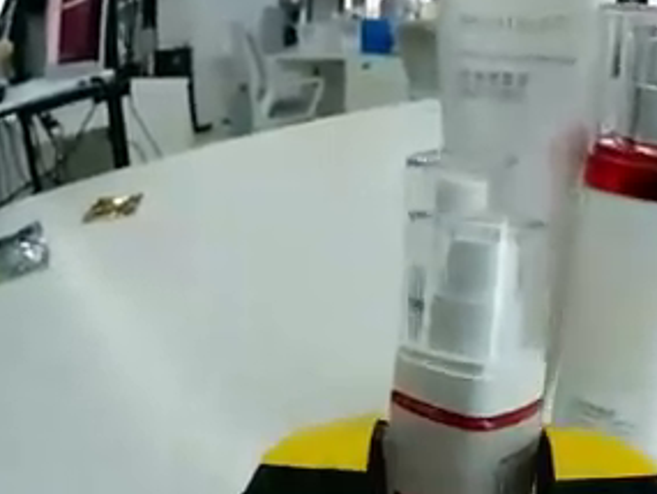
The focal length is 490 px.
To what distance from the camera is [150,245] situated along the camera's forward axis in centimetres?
40.5

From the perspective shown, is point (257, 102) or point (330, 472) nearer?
point (330, 472)

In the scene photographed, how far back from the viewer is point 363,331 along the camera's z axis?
0.273 metres

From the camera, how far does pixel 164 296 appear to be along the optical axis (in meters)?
0.326

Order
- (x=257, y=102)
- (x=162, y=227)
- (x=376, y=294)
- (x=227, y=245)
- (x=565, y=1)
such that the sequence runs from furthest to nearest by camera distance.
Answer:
1. (x=257, y=102)
2. (x=162, y=227)
3. (x=227, y=245)
4. (x=376, y=294)
5. (x=565, y=1)

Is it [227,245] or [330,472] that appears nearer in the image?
[330,472]

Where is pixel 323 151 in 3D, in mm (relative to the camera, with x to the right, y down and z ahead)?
(-8, -131, 669)

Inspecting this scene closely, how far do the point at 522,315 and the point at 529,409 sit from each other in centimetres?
2.0

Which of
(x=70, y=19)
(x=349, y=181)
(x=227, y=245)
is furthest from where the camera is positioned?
(x=70, y=19)

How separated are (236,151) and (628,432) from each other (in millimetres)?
652

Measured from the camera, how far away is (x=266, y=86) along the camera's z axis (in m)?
3.028

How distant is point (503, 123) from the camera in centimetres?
12.9

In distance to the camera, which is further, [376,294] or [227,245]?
[227,245]

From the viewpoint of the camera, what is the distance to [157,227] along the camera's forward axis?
44.6 centimetres

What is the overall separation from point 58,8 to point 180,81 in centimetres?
135.0

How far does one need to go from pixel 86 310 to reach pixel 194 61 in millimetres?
4299

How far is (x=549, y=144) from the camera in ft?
0.403

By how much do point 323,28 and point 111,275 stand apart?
328.3cm

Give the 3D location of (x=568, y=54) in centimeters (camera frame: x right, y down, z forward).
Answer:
(6.3, -5.2, 11.2)

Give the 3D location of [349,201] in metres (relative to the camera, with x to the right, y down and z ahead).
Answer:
(0.020, -0.043, 0.473)

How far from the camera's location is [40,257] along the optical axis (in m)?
0.390

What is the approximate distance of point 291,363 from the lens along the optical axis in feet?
0.824

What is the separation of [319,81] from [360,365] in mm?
2831
